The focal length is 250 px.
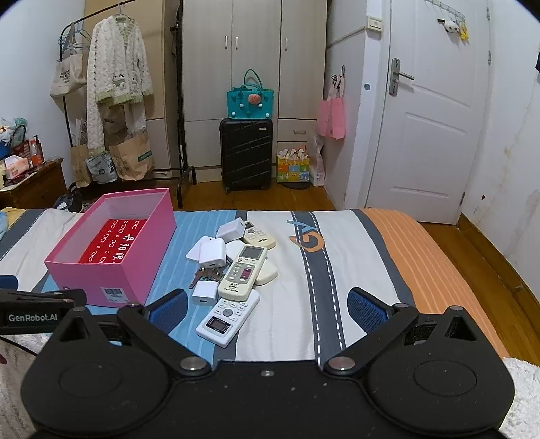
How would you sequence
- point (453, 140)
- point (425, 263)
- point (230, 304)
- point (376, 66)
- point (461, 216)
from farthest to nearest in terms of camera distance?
point (461, 216) → point (453, 140) → point (376, 66) → point (425, 263) → point (230, 304)

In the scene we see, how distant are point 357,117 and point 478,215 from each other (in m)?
1.18

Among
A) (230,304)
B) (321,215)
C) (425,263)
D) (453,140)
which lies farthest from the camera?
(453,140)

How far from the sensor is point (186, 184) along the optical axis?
192.6 centimetres

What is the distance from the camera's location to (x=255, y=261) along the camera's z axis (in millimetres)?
472

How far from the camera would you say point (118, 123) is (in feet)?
5.20

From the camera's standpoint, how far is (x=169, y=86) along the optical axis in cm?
162.6

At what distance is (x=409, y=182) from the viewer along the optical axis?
1.43m

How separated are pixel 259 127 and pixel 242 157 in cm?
23.9

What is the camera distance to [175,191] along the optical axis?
182.8 centimetres

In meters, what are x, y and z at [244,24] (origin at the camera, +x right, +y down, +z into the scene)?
(-0.153, -1.501, 1.315)

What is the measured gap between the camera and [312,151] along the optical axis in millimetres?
1886

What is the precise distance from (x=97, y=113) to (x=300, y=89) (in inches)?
56.53

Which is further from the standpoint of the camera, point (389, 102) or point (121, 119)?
point (121, 119)

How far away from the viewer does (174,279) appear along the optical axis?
47.7 cm

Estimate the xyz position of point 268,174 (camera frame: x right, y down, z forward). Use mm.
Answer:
(18, -447, 1811)

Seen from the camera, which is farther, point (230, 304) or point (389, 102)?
point (389, 102)

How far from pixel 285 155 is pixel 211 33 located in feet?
3.70

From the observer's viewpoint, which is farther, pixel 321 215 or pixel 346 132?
pixel 346 132

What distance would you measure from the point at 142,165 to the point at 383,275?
1.69 m

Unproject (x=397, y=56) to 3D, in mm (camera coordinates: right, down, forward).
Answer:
(730, -996, 988)

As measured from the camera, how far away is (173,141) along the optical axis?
1900mm

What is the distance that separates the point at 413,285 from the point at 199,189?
171.0cm
